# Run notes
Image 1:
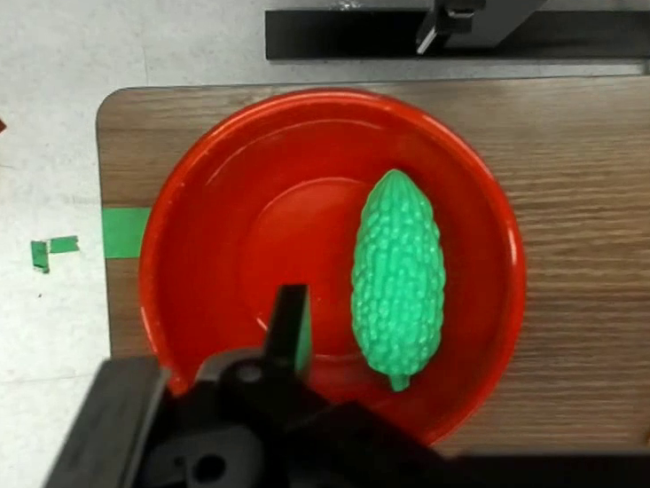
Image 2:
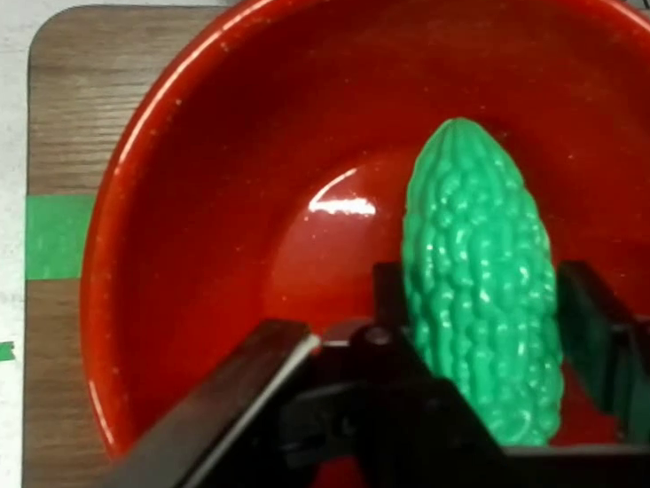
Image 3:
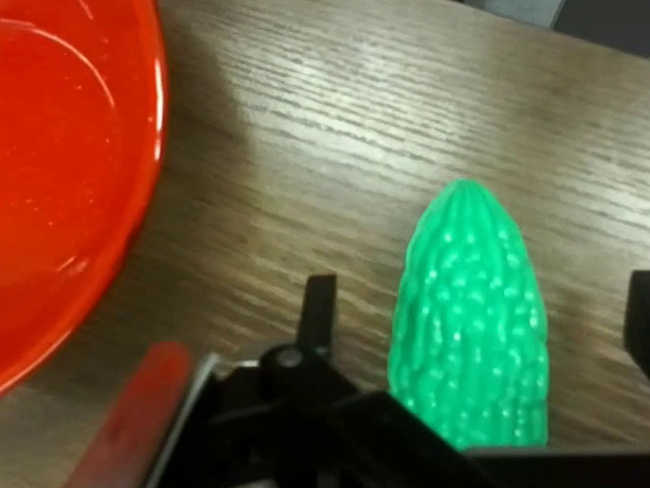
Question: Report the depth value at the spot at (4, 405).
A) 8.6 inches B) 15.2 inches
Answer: A) 8.6 inches

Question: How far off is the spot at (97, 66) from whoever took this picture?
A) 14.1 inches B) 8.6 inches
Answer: B) 8.6 inches

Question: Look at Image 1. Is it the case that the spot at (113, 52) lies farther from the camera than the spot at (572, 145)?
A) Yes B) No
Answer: A) Yes

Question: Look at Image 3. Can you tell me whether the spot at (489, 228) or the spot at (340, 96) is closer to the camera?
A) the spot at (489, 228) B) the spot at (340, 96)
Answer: A) the spot at (489, 228)

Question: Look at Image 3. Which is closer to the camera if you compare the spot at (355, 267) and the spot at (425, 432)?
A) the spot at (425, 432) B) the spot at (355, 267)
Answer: A) the spot at (425, 432)

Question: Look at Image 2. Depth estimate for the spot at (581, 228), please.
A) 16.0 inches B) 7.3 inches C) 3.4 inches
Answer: B) 7.3 inches

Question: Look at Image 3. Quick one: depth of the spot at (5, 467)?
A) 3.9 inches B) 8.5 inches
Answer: B) 8.5 inches

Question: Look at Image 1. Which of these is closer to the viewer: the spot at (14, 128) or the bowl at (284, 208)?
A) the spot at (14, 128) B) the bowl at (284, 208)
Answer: B) the bowl at (284, 208)

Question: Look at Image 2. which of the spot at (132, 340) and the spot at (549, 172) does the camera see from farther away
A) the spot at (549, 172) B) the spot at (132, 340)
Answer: A) the spot at (549, 172)

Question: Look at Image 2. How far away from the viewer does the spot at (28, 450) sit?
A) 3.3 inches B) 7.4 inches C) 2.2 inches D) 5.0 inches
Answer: B) 7.4 inches

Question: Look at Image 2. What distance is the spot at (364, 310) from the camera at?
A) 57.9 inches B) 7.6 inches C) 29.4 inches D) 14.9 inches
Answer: B) 7.6 inches

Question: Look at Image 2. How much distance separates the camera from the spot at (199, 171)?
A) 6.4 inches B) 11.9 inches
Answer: A) 6.4 inches

